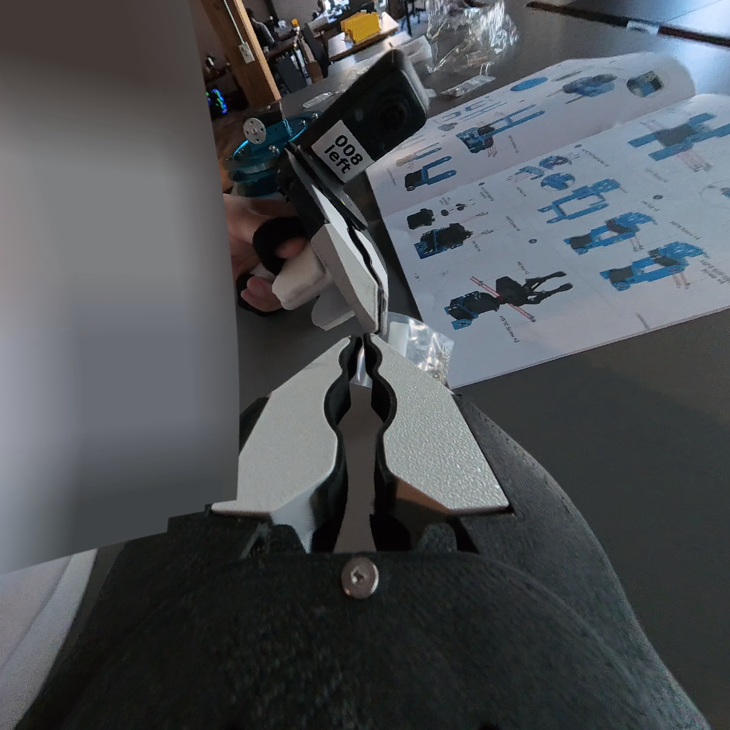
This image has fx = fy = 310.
Query: Next, the distance between the open instruction booklet @ <553, 237> and the dark table @ <592, 454>. Tell me briefly.
Result: Roughly 16.0 cm.
Query: Depth estimate for the dark table @ <592, 454>, please. Tell me briefly.
Result: 13.8 cm.
Query: The open instruction booklet @ <553, 237>: less than 12 cm from camera? (yes/no)
Result: No
Query: Depth estimate for the surface at <532, 159>, please. Tell me briefly.
Result: Its depth is about 28.4 cm.
Query: How far is the surface at <713, 249> away from the surface at <238, 55>? Tell me briefly.
Result: Close to 409.0 cm.
Query: What's the range from the camera to the surface at <312, 380>? Tell me briefly.
Result: Roughly 10.2 cm.
Query: What's the range from the camera to the surface at <713, 249>? Tell me briefly.
Result: The camera is 17.7 cm from the surface at <713, 249>.
Query: please estimate depth for the surface at <279, 217>
Tell me briefly.
Result: That's 19.7 cm.
